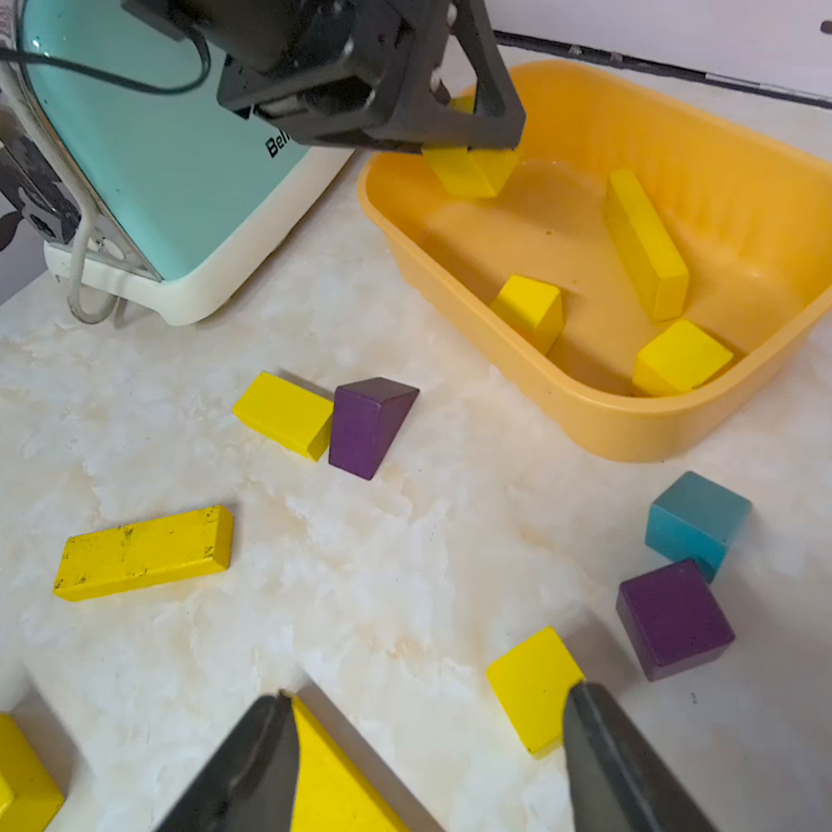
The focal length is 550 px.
- Determine whether the small cube at (533, 688) is positioned to the right of the gripper in the frame. Yes or no?
- Yes
- How far must I push the gripper forward so the fingertips line up with the small cube at (533, 688)?
- 0.072 meters
